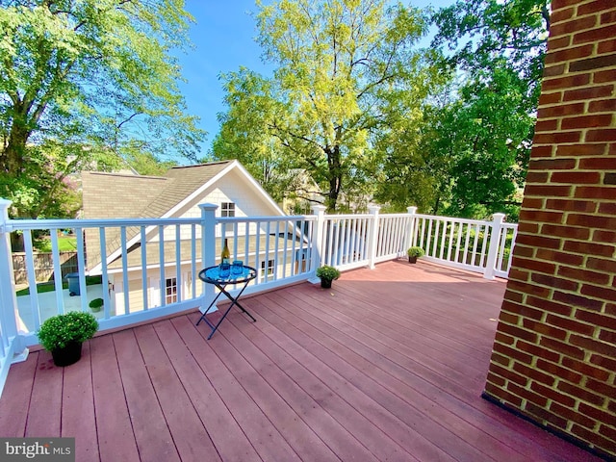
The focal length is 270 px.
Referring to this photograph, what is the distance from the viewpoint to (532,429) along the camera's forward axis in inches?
61.5

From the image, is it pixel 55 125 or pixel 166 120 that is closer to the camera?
pixel 55 125

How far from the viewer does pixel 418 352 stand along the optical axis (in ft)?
7.55

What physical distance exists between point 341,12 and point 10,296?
10.5m

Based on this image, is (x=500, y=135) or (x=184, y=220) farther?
(x=500, y=135)

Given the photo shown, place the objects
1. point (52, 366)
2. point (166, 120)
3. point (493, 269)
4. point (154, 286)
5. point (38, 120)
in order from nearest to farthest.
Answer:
point (52, 366) → point (493, 269) → point (154, 286) → point (38, 120) → point (166, 120)

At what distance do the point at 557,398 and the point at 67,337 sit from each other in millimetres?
3045

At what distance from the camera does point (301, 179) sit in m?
11.0

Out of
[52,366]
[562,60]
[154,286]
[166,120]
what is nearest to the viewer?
[562,60]

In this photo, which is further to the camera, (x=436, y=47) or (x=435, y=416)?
(x=436, y=47)

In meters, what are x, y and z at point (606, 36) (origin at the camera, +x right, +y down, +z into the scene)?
(1.38, -0.90, 1.27)

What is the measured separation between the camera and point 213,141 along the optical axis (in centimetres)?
1459

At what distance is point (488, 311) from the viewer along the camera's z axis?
3238 mm

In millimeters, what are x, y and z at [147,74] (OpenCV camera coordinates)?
(-5252, -5126, 8992)

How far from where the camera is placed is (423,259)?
5.51m

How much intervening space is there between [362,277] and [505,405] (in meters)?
2.67

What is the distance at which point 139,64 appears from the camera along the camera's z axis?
8.66 meters

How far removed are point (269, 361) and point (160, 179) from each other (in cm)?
954

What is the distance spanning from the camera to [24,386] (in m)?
1.72

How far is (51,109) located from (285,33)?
7.32m

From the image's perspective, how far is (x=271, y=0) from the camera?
8.75 metres

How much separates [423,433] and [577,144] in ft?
5.60

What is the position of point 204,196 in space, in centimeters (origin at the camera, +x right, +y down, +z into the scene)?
(-281, -93, 746)
